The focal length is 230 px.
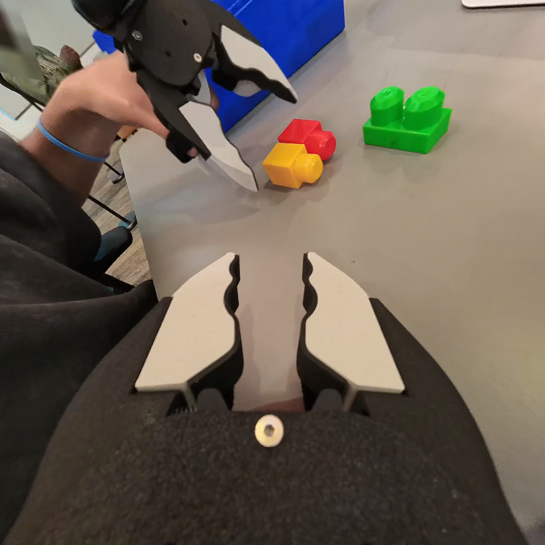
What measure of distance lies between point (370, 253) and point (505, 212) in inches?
3.48

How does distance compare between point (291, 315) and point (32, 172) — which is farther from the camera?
point (32, 172)

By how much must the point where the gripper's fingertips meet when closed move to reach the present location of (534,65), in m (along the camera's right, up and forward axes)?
(0.223, 0.166, 0.051)

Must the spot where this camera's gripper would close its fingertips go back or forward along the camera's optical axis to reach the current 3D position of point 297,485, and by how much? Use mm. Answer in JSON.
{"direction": "back", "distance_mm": 102}

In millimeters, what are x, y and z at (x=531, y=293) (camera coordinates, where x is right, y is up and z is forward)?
(149, -12, 132)

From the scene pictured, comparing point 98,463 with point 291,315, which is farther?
point 291,315

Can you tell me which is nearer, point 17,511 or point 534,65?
point 17,511

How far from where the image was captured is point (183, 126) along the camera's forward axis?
18.9cm

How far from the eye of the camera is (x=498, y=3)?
0.238m

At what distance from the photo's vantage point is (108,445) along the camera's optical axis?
0.050 m

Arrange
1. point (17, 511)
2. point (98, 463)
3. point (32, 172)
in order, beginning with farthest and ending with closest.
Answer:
point (32, 172) > point (17, 511) > point (98, 463)

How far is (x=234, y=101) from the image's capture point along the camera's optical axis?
1.176 ft

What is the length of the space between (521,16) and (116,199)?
290.0 centimetres

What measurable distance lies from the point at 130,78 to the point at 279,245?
0.211 metres

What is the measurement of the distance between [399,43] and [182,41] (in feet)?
0.907

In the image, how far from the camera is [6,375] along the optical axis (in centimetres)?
15.0

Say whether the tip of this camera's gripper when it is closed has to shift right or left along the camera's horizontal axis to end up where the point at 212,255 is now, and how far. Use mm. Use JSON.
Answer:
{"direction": "left", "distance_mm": 69}

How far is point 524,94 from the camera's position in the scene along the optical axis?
0.187m

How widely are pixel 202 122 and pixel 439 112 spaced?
0.193m

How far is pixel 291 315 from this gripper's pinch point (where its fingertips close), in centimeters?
6.8

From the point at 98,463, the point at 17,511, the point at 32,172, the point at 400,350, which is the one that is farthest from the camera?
the point at 32,172

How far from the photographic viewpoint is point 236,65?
0.208 meters

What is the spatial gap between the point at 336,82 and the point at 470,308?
330 millimetres

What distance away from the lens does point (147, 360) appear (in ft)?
0.222

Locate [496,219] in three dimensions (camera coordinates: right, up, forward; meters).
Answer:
(0.153, 0.036, 0.156)

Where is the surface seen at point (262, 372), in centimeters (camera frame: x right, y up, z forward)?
(-0.8, -7.9, 18.0)

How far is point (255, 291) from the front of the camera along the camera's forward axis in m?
0.217
